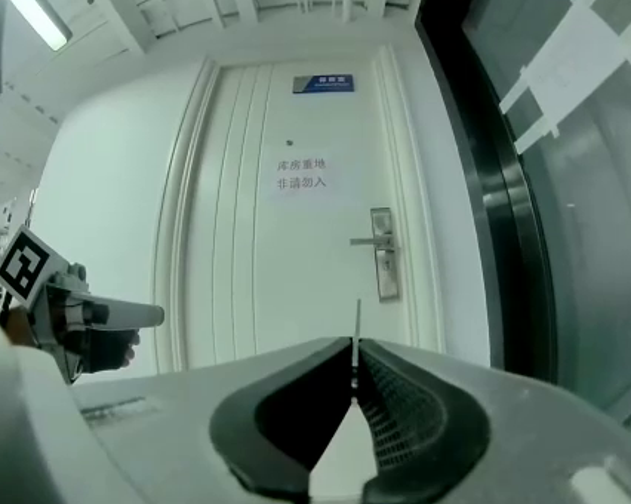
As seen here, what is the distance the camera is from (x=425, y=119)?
0.757 m

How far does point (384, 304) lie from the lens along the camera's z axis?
0.728 m

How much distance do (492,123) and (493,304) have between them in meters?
0.696

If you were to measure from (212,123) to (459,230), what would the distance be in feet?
3.728

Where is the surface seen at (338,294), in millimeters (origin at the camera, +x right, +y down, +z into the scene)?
(75, 143, 750)

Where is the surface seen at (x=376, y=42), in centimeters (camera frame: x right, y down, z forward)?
(28.0, -110.1, 84.1)

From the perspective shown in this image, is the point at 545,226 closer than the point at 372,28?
Yes

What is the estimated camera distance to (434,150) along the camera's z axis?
736mm

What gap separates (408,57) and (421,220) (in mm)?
901

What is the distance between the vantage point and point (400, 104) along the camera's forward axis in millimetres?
759

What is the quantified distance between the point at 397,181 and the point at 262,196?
503 mm

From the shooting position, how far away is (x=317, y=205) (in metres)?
0.795

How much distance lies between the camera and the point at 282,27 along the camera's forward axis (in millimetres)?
919

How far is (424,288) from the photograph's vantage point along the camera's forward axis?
26.45 inches

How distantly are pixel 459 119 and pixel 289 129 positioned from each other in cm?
70.6

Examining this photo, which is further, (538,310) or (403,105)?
(403,105)

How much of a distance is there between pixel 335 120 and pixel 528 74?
0.748m

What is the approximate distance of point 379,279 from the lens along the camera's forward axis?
0.732 meters

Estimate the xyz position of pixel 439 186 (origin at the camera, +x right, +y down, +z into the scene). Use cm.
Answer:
(45.5, -24.0, 71.7)

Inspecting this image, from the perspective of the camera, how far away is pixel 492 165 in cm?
62.3
